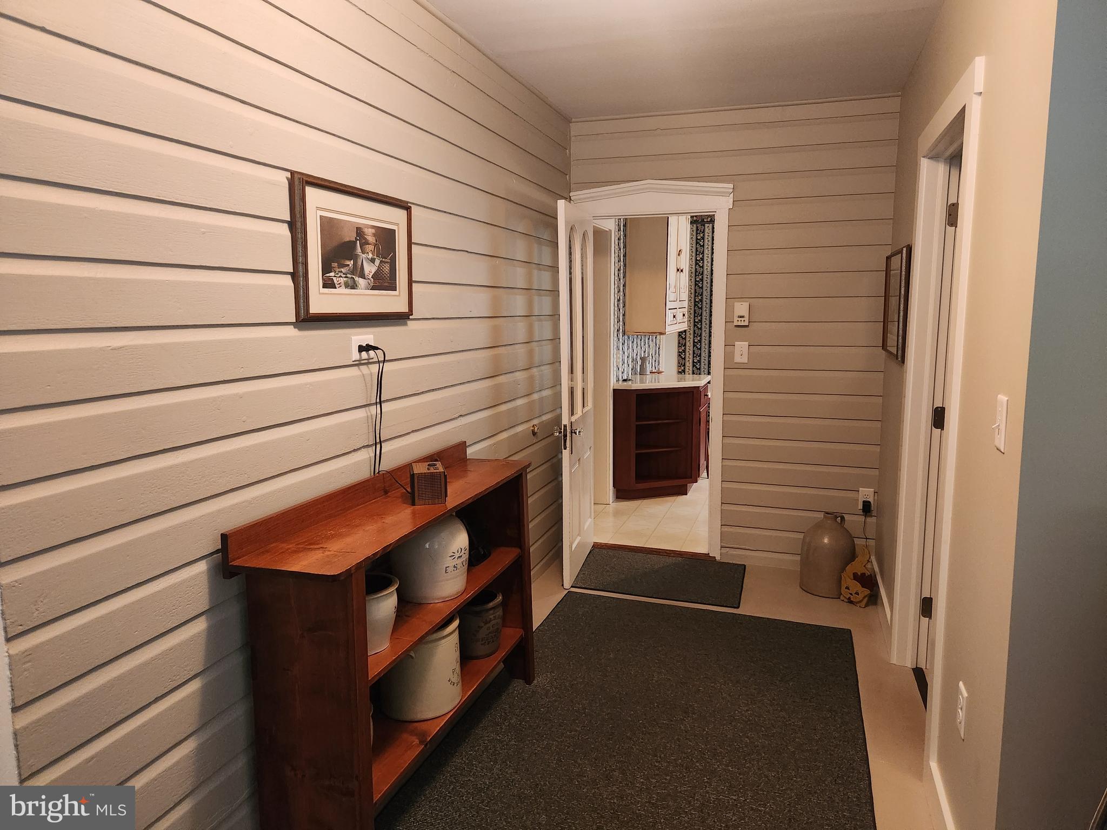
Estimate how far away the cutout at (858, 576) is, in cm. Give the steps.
Opposite edges: (867, 547), (846, 602)
Actual size ~ 29.2 cm
Size in the image = sqrt((867 - 846)**2 + (602 - 547)**2) = 59 px
Focal length ~ 740 px
Distance from the camera = focal length * actual size / size in the image = 740 * 29.2 / 59 = 366.2 cm
